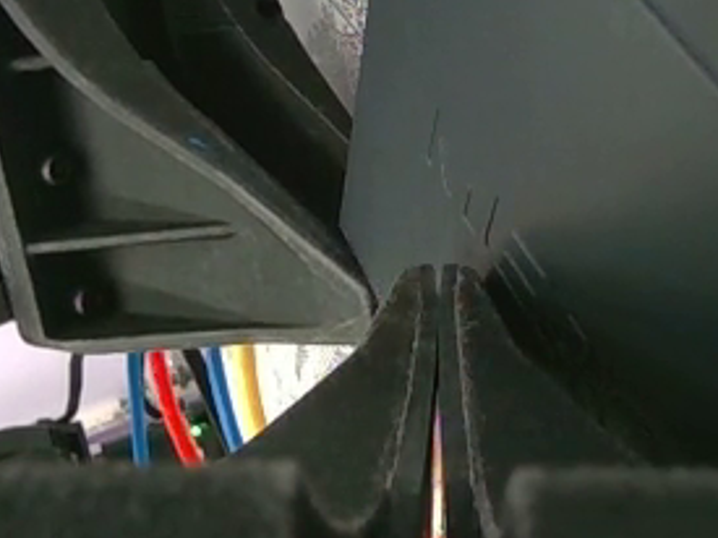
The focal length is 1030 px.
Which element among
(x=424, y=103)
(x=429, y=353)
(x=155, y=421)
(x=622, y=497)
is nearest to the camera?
(x=622, y=497)

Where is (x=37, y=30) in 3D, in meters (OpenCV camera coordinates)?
(-0.061, -0.046, 0.197)

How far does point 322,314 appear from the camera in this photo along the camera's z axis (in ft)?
0.642

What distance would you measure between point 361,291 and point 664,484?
0.155 meters

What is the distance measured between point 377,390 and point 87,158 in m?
0.138

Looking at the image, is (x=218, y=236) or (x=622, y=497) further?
(x=218, y=236)

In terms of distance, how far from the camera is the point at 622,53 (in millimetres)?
99

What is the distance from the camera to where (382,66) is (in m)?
0.155

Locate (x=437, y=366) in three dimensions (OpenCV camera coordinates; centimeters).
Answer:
(0.8, 1.0, 10.6)

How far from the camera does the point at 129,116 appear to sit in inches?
7.82

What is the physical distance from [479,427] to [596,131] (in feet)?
0.120

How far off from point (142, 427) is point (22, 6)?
1.298 feet

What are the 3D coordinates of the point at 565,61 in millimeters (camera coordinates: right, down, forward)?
(22, -22, 109)

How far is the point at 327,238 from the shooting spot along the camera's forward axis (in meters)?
0.193

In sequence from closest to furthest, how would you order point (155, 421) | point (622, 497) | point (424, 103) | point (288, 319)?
point (622, 497) < point (424, 103) < point (288, 319) < point (155, 421)

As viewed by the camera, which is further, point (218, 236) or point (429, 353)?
point (218, 236)

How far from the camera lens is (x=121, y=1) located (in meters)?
0.238

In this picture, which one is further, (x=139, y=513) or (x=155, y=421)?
(x=155, y=421)

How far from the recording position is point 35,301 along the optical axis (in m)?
0.217

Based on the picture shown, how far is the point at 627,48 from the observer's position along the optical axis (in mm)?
98

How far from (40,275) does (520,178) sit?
126mm

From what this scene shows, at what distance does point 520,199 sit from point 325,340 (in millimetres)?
80

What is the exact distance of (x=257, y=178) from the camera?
19.8 centimetres
